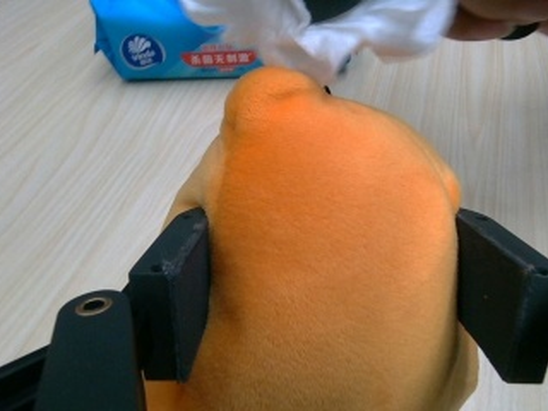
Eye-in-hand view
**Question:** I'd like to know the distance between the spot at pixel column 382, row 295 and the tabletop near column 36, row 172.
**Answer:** Around 282 mm.

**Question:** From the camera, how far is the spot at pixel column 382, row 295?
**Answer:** Estimated at 81 mm.

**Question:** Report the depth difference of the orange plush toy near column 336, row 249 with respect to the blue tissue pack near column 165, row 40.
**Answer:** -212 mm.

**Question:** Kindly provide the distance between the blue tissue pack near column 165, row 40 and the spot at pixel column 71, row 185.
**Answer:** 132 mm

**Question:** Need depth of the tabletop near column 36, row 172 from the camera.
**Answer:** Estimated at 280 mm.

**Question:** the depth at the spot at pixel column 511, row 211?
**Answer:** Somewhere near 227 mm.

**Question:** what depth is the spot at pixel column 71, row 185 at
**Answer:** The spot at pixel column 71, row 185 sits about 269 mm away.

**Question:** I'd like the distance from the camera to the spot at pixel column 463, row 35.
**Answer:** Its depth is about 161 mm.

